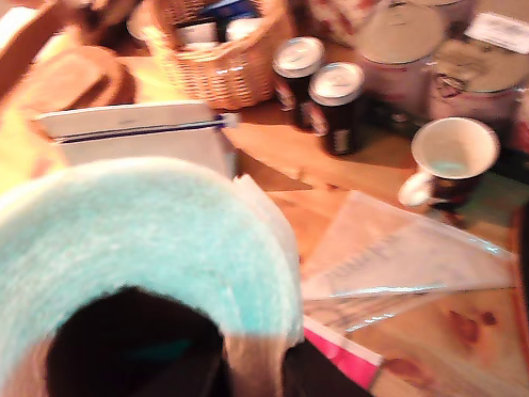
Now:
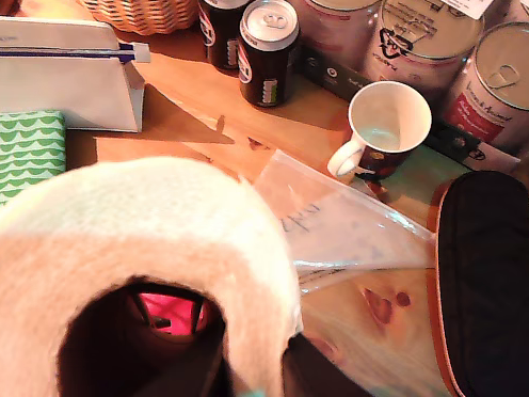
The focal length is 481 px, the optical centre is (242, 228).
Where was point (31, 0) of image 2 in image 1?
[144, 94]
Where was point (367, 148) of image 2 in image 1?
[435, 179]
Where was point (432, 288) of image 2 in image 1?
[518, 307]
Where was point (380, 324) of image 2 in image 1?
[467, 344]
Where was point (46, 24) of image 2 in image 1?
[157, 107]
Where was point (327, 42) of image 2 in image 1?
[391, 92]
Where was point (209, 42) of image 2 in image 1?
[286, 107]
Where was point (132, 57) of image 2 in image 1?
[223, 125]
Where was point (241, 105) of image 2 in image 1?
[319, 156]
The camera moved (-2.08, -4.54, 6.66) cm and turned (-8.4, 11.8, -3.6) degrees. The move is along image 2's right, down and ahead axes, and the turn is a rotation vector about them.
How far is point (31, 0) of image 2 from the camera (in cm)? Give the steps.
Same point in image 1: (144, 94)
Lens distortion: small
Corrected for the turn = (144, 94) rotated by (8.4, -11.8, 3.6) degrees = (38, -8)
Shift in y = -8 - 0 = -8 px, too small to triangulate
Depth: about 64.3 cm
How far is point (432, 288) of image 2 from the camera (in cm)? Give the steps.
Same point in image 1: (518, 307)
Lens distortion: small
Corrected for the turn = (518, 307) rotated by (8.4, -11.8, 3.6) degrees = (393, 244)
Shift in y = 244 - 288 = -44 px
Pixels from centre = 244 - 228 = 16 px
Depth = (focal length * move down - pixels from centre * move ahead) / shift = (481 * (-4.54) - 16 * 6.66) / (-44) = (-2183.74 - 106.56) / (-44) = -2290.3 / (-44) = 52.1 cm
